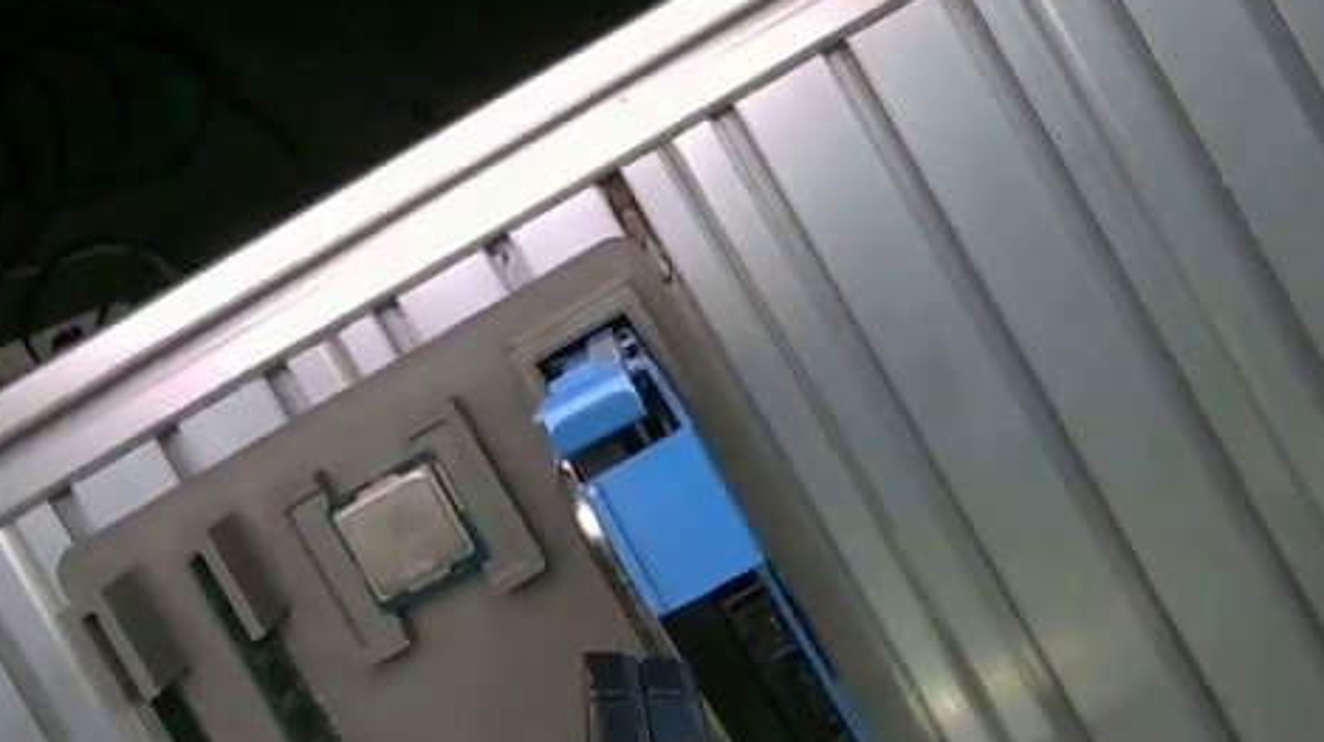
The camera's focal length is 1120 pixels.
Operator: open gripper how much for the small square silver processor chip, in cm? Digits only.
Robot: 3.4
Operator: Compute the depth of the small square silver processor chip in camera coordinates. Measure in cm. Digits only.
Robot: 32.8
